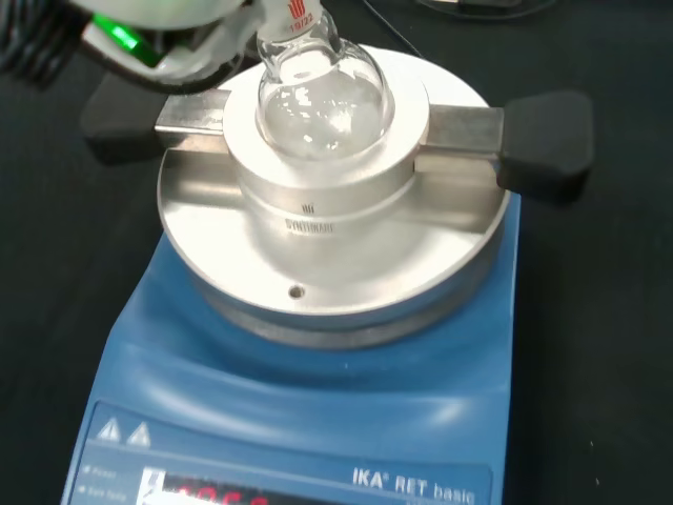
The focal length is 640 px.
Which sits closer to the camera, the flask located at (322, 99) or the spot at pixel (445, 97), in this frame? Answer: The flask located at (322, 99)
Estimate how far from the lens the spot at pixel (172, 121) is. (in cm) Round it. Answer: ~26 cm
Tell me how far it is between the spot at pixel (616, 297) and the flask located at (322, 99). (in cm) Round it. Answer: ~19 cm
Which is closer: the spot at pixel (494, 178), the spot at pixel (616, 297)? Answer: The spot at pixel (494, 178)
